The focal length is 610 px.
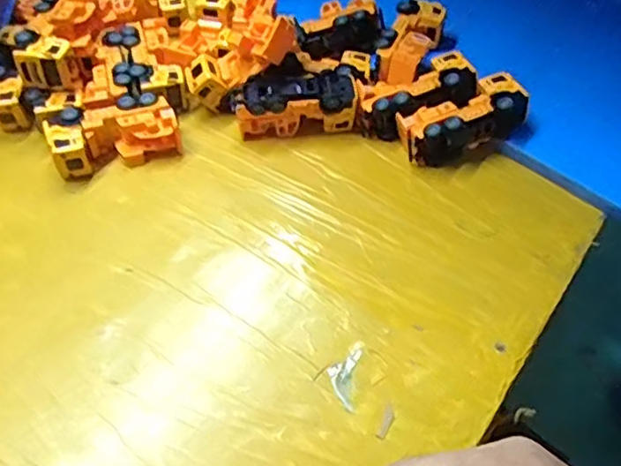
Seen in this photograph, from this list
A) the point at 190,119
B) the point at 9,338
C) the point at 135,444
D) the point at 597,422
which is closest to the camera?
the point at 135,444

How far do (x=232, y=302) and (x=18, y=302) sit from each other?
14.7 centimetres

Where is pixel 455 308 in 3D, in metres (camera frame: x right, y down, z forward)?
(0.102, 0.053, 0.429)

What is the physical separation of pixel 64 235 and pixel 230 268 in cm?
13.0

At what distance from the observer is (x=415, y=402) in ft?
1.265

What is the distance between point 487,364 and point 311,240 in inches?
6.08

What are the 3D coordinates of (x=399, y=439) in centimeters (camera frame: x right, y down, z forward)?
(5.4, 12.5, 37.1)

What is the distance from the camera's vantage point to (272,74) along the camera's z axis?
52.7 centimetres

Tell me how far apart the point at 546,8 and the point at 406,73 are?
35.9 cm

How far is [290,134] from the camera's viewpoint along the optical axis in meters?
0.535

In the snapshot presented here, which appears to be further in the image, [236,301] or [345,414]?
[236,301]

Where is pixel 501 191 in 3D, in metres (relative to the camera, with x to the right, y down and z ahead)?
(0.158, -0.035, 0.504)

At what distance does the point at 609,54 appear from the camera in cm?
77.1

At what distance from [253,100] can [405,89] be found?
0.130 m

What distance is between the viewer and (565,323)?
1.212 m

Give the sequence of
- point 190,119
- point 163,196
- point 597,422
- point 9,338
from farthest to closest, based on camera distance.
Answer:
point 597,422, point 190,119, point 163,196, point 9,338

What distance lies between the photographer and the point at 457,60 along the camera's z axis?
530mm

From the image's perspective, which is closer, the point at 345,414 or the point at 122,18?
the point at 345,414

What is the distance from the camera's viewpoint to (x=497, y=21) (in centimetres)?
85.2

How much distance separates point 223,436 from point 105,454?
69 millimetres

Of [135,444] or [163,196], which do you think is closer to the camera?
[135,444]

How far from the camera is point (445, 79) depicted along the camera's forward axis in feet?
1.693

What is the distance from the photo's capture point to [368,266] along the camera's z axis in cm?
45.0
